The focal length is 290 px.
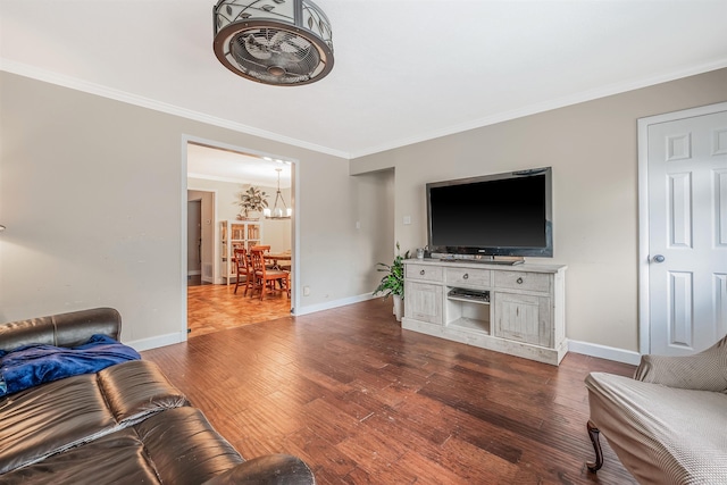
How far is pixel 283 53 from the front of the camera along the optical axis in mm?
1690

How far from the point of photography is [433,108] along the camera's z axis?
126 inches

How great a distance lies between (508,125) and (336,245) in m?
2.91

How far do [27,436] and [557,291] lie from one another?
333 cm

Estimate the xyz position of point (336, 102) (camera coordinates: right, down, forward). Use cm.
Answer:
(-27, -144, 303)

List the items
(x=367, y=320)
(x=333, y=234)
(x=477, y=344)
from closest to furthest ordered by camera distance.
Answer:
(x=477, y=344) → (x=367, y=320) → (x=333, y=234)

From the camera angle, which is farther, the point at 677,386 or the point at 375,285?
the point at 375,285

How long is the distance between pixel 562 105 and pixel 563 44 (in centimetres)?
96

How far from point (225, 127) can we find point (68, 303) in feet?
7.71

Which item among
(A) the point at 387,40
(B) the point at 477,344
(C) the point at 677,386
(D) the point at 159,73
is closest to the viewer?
(C) the point at 677,386

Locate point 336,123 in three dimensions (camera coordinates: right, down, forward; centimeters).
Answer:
(-33, -146, 360)

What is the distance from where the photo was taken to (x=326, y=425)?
179 centimetres

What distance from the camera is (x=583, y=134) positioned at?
2834mm

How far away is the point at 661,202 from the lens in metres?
2.48

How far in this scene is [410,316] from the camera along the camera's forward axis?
142 inches

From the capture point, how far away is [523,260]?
3.09 meters

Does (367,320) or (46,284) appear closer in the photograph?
(46,284)

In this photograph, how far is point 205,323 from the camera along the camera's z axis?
12.8 ft

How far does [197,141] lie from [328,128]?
1.55 meters

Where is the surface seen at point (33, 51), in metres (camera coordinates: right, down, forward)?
(-2.47, -1.43, 2.21)

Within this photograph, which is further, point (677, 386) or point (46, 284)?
point (46, 284)

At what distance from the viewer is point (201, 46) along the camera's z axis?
2117mm

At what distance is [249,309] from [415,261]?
2800mm
